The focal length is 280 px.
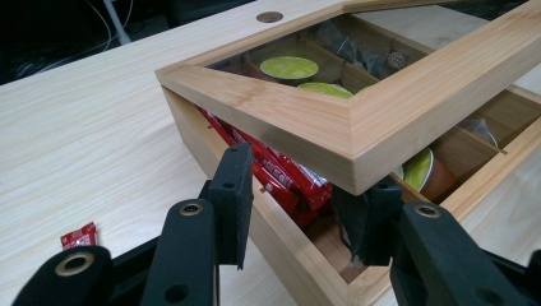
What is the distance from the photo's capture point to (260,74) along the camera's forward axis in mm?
243

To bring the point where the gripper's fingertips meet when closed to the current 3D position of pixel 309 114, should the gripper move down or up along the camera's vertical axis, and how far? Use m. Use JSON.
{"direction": "up", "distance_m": 0.020}

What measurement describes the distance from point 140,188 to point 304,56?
202 mm

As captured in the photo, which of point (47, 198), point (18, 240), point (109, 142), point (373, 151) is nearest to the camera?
point (373, 151)

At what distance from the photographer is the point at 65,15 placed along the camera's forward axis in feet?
4.754

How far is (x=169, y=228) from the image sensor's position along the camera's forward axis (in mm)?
63

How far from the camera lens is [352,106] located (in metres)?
0.086

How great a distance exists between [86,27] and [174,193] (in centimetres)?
171.2

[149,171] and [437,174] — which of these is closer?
[437,174]

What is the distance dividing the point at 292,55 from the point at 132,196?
0.205 m

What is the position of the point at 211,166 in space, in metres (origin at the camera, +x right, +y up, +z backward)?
(-0.048, -0.011, -0.222)

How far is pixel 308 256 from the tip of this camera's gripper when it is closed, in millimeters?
51

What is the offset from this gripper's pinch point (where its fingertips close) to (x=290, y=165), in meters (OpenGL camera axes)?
(0.004, -0.001, -0.074)

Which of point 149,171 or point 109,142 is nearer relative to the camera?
point 149,171

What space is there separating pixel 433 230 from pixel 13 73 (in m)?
2.230

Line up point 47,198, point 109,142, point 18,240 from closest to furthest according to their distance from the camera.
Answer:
point 18,240 < point 47,198 < point 109,142

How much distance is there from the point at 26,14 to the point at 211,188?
2.002 m

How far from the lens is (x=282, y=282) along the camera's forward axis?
0.196 metres

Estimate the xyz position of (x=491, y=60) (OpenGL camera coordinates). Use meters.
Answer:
(0.074, 0.031, -0.092)

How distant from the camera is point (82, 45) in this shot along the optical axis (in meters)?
1.779

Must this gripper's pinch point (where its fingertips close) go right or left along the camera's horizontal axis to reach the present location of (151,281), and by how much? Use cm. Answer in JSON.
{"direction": "left", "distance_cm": 3.1}

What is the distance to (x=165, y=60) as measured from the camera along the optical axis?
0.420 meters

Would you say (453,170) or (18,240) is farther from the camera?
(18,240)

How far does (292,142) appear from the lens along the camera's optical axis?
85 millimetres

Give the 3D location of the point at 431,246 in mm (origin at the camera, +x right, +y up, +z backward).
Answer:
(33, -19, -56)

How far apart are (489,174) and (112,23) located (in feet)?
7.082

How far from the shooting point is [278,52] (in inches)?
10.90
